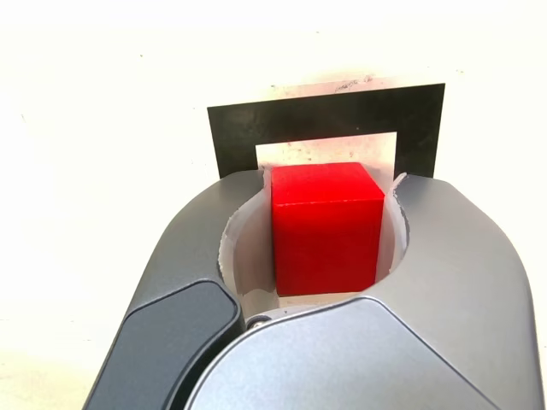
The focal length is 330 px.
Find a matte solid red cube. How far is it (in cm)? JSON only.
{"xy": [327, 205], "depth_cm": 10.9}
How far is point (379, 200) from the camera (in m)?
0.11
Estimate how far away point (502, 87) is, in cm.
13.5
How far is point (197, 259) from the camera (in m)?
0.08
